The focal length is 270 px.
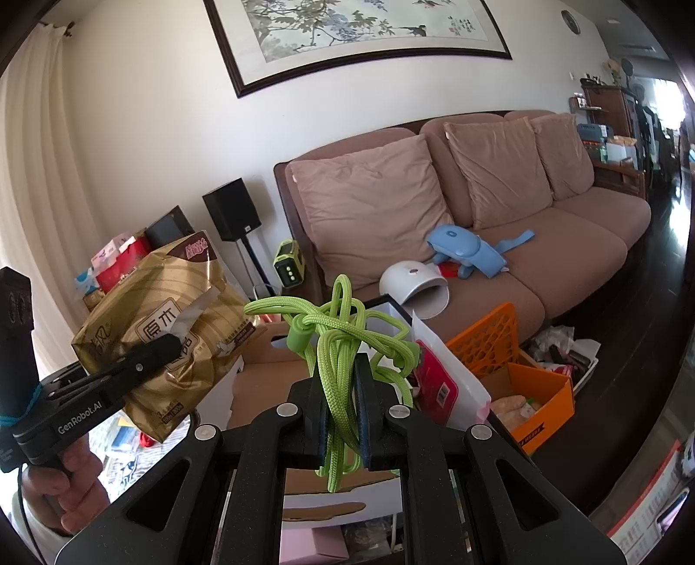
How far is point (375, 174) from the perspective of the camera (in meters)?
0.902

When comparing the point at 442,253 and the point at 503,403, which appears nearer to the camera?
the point at 503,403

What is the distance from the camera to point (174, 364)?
0.492 ft

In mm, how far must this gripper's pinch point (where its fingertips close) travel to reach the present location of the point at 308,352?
21

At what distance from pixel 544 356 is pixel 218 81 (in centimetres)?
170.3

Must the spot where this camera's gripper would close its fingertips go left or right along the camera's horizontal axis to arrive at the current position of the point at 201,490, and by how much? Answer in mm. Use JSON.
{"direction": "left", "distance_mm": 35}

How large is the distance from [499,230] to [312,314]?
3.492 ft

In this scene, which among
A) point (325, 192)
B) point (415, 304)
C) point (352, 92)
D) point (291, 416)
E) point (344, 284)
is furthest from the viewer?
point (352, 92)

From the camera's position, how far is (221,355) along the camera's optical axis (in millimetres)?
171

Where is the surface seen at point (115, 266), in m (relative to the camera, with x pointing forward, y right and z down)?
(0.713, -0.814, -0.078)

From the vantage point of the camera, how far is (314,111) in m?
1.003

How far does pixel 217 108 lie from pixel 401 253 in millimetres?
1011

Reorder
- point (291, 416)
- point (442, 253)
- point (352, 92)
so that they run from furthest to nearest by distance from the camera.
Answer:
1. point (352, 92)
2. point (442, 253)
3. point (291, 416)

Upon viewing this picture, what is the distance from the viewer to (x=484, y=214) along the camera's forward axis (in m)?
0.972

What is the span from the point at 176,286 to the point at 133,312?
3.7cm

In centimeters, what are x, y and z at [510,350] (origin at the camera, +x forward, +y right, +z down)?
(58.8, 44.5, 16.3)

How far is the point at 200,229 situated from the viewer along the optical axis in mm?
1104

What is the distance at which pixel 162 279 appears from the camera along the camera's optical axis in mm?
155

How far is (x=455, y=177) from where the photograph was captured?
3.211ft

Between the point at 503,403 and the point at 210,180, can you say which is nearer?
the point at 503,403

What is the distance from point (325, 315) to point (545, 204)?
4.425 ft

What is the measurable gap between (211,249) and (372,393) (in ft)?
0.508

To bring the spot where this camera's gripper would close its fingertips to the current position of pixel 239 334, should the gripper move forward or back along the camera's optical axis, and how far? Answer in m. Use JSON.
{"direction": "forward", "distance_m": 0.055}

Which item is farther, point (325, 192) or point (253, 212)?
point (253, 212)

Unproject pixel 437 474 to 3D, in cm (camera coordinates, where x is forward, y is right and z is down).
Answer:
(5.1, 2.3, 4.5)

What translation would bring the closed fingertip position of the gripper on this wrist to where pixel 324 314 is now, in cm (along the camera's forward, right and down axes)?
(0.5, -0.9, -2.4)

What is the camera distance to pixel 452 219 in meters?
1.004
